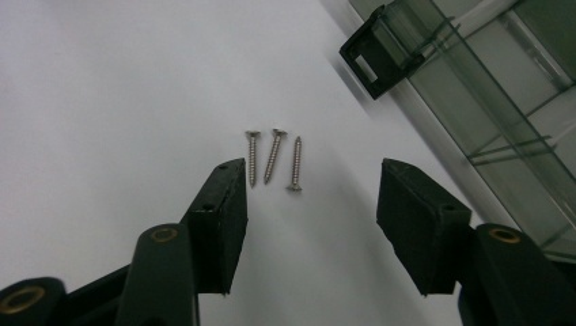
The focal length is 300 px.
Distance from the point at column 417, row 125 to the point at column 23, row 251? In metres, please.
0.181
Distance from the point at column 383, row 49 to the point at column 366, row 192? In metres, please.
0.059
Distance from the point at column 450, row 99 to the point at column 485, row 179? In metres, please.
0.040
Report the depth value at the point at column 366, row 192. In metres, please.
0.129
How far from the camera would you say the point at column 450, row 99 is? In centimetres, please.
11.6
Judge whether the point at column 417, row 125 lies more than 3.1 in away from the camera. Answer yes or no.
Yes.
